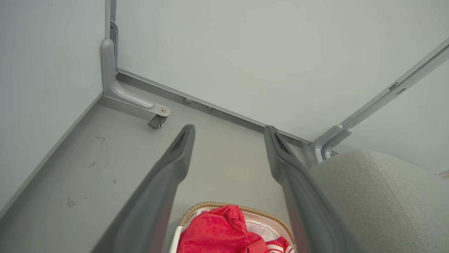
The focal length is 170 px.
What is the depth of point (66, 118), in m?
0.380
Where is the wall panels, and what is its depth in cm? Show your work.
Location: (245, 52)
Opposite edges: (127, 70), (407, 70)
Apparent size = 407 − 127 = 280 px
Actual size ≈ 101.3 cm
Distance = focal length × actual size / apparent size = 170 × 101.3 / 280 = 61.5 cm
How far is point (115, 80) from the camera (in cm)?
50.8
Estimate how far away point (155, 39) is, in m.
0.536
